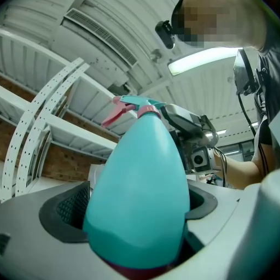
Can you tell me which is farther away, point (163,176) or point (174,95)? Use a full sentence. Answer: Given point (163,176) and point (174,95), the farther one from the lens is point (174,95).
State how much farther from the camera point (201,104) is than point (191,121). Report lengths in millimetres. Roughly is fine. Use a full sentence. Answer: Along the viewing axis, point (201,104) lies beyond point (191,121) by 1691 millimetres.
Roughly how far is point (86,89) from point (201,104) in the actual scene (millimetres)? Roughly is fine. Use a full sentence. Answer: As the crow flies, point (86,89) to point (201,104) is 2459 millimetres.
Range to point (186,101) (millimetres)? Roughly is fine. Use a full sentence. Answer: Measured from the camera, point (186,101) is 1829 millimetres away.
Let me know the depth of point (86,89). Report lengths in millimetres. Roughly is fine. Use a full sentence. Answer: The camera sees point (86,89) at a depth of 596 millimetres.
